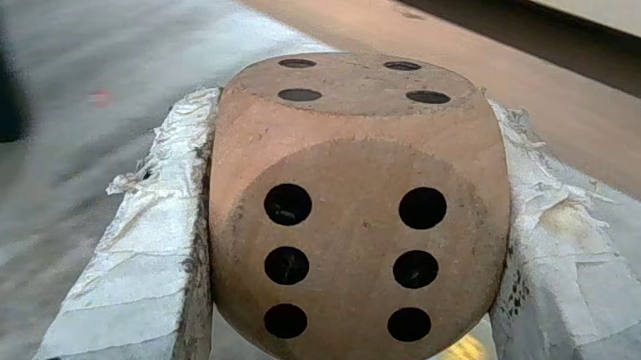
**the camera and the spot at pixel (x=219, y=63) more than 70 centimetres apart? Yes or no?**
yes

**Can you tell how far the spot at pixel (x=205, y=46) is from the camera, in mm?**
1360 millimetres

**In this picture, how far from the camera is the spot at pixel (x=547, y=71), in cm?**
126.3 centimetres

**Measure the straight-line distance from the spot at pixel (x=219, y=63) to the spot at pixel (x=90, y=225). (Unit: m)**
0.539 metres

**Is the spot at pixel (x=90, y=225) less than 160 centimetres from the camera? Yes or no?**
yes

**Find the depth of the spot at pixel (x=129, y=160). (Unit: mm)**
1062 millimetres

